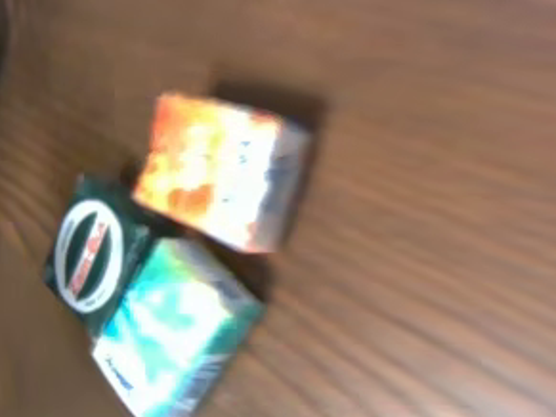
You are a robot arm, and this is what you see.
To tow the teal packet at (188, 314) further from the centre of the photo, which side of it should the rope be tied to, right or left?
left
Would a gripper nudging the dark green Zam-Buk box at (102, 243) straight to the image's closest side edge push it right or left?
left
